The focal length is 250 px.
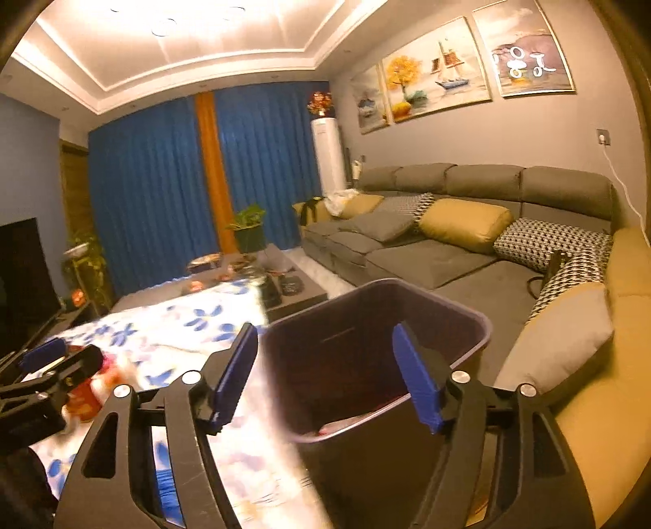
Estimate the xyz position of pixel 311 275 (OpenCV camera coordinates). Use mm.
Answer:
(-117, 85, 2348)

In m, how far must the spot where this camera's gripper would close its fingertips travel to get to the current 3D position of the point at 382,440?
0.125

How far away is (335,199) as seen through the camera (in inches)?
103.60

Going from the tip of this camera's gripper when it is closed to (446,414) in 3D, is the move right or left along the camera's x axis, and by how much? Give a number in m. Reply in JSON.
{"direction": "right", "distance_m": 0.034}

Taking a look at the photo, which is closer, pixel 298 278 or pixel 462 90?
pixel 298 278

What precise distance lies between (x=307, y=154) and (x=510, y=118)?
259.8 cm

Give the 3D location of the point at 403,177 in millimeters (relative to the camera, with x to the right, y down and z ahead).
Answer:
(724, -810, 2106)

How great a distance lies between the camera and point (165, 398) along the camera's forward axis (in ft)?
0.185

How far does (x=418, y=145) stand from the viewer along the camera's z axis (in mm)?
2013

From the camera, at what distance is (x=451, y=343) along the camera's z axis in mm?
263

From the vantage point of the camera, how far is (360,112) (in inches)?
103.72

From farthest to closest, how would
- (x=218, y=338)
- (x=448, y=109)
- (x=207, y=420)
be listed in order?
1. (x=448, y=109)
2. (x=218, y=338)
3. (x=207, y=420)

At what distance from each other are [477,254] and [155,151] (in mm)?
3500

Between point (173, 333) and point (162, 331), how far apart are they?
0.043m

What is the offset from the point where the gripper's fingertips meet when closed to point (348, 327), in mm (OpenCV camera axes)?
(37, 59, 257)

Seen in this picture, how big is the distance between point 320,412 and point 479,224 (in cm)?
130.2

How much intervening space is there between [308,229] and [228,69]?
2226mm

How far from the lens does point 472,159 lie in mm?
1530

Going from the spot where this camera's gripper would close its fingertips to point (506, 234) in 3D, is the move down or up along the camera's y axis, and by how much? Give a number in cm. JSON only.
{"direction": "up", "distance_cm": 20.4}

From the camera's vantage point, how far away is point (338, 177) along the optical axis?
10.180 feet

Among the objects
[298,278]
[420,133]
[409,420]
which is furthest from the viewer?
[420,133]

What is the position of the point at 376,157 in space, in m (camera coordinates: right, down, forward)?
(0.613, -1.260, 2.682)

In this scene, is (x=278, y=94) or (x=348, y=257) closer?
(x=348, y=257)

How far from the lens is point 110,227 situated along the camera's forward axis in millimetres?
2358

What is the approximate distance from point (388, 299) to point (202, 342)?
326mm

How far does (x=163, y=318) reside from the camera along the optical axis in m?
0.501

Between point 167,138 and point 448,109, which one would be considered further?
point 167,138
